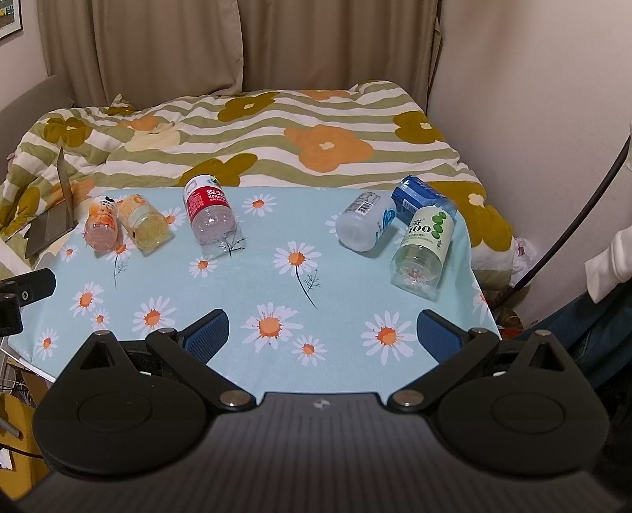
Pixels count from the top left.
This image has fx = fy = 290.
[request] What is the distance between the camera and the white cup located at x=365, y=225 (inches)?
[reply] 14.2
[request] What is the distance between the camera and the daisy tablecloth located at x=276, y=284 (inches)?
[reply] 14.0
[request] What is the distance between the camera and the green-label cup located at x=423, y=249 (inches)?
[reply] 12.8
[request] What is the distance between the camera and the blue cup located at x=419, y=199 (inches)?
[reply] 15.5
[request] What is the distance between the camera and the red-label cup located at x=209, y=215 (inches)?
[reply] 14.0
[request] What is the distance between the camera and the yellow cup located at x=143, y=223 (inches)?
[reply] 13.9
